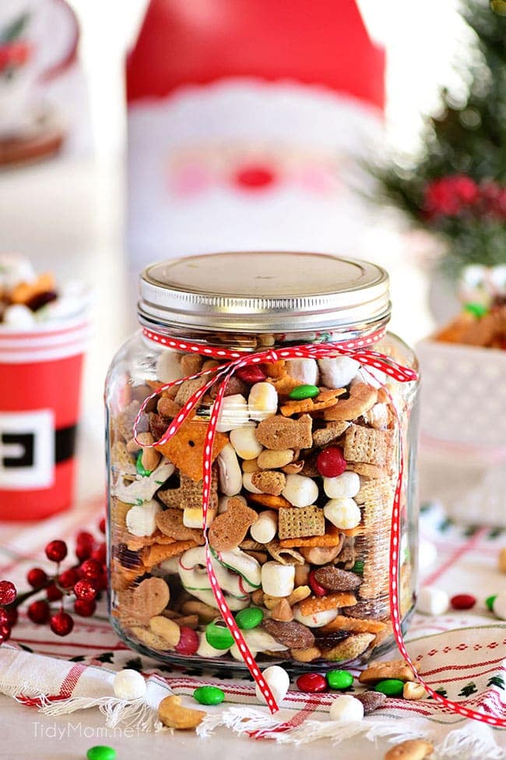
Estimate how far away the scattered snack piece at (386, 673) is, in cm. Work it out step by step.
Edge pixels: (358, 677), (413, 673)
Physical size ≈ 2.4 cm
Size in the image = √((413 − 358)² + (677 − 673)²) = 55 px
Focal length ≈ 1740 px
Distance = focal length × physical size / size in the image = 1740 × 2.4 / 55 = 75.9 cm
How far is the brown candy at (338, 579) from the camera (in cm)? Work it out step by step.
Edge pixels: (313, 574), (359, 586)
Physical size ≈ 2.1 cm
Size in the image = √((359 − 313)² + (586 − 574)²) = 48 px
Distance = focal length × physical size / size in the image = 1740 × 2.1 / 48 = 76.1 cm
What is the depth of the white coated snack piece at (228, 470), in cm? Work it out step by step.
Edge pixels: (228, 442), (233, 496)
Physical size ≈ 2.3 cm
Size in the image = √((233 − 228)² + (496 − 442)²) = 54 px
Distance = focal length × physical size / size in the image = 1740 × 2.3 / 54 = 74.1 cm
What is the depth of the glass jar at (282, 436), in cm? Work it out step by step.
Edge pixels: (261, 252), (263, 668)
Physical size ≈ 17.9 cm
Size in the image = √((263 − 261)² + (668 − 252)²) = 416 px
Distance = focal length × physical size / size in the image = 1740 × 17.9 / 416 = 74.9 cm
